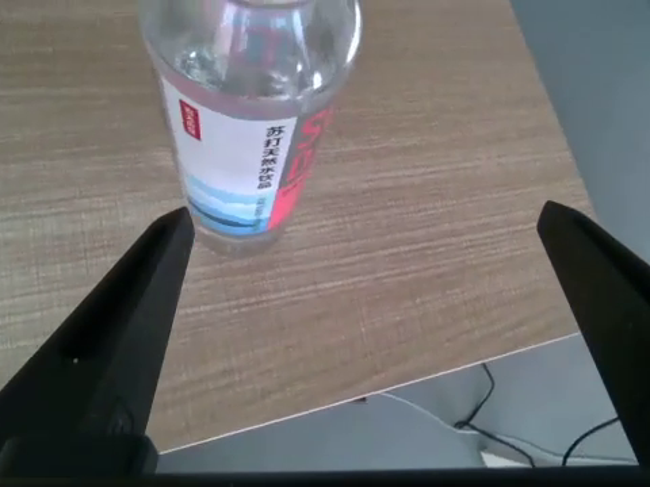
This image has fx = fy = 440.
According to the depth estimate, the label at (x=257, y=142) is 11.9 cm from the camera.
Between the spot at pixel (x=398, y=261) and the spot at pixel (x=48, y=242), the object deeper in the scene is the spot at pixel (x=398, y=261).
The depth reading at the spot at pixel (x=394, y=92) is 30.6 cm.
